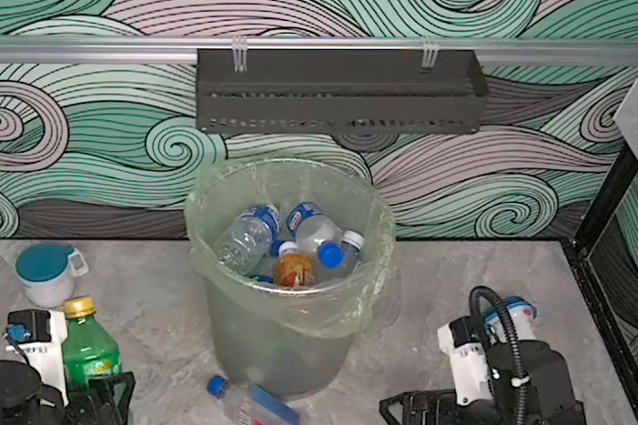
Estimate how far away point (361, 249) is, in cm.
93.7
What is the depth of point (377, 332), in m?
1.096
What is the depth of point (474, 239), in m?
1.257
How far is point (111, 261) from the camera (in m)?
1.218
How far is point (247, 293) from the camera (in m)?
0.797
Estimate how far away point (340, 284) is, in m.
0.792
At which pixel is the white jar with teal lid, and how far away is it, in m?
(47, 271), 1.095 m
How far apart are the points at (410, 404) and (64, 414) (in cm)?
35.2
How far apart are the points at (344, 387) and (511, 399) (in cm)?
45.0
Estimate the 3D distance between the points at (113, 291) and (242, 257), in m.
0.362
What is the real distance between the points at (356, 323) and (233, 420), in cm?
26.0
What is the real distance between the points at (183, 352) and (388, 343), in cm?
33.6
